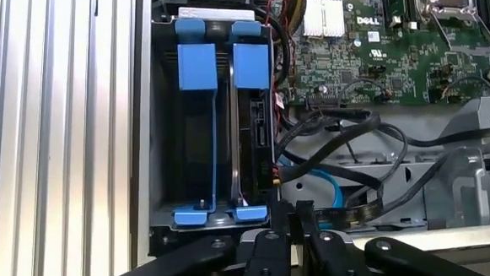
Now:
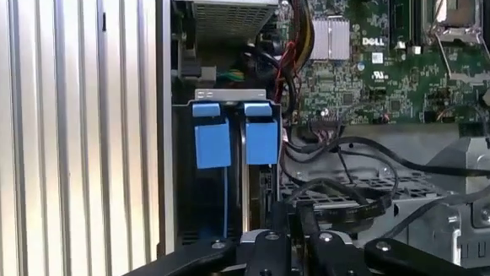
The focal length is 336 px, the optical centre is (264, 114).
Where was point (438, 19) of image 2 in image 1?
[432, 0]
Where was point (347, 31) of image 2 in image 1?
[341, 9]
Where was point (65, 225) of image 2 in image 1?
[40, 215]
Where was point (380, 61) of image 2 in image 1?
[377, 39]
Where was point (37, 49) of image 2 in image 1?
[26, 29]
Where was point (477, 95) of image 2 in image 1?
[481, 74]
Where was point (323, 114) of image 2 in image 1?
[321, 91]
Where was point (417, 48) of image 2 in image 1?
[413, 23]
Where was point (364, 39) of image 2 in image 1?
[359, 18]
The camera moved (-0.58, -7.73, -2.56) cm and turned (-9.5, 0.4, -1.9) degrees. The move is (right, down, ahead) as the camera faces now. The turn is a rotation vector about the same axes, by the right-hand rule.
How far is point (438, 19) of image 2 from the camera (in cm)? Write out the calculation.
Match in image 1: (432, 0)
Lens distortion: small
Without the rotation = (432, 0) rotated by (9.5, -0.4, 1.9) degrees = (446, -60)
Shift in y = -60 - 19 = -79 px
Pixels from centre = -60 - 114 = -174 px
Depth = (focal length * move down - pixels from centre * move ahead) / shift = (336 * (-7.73) - (-174) * (-2.56)) / (-79) = (-2597.28 - 445.44) / (-79) = -3042.72 / (-79) = 38.5 cm
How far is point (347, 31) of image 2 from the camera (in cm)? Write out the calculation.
Match in image 1: (341, 9)
Lens distortion: small
Without the rotation = (341, 9) rotated by (9.5, -0.4, 1.9) degrees = (348, -53)
Shift in y = -53 - 31 = -84 px
Pixels from centre = -53 - 114 = -167 px
Depth = (focal length * move down - pixels from centre * move ahead) / shift = (336 * (-7.73) - (-167) * (-2.56)) / (-84) = (-2597.28 - 427.52) / (-84) = -3024.8 / (-84) = 36.0 cm
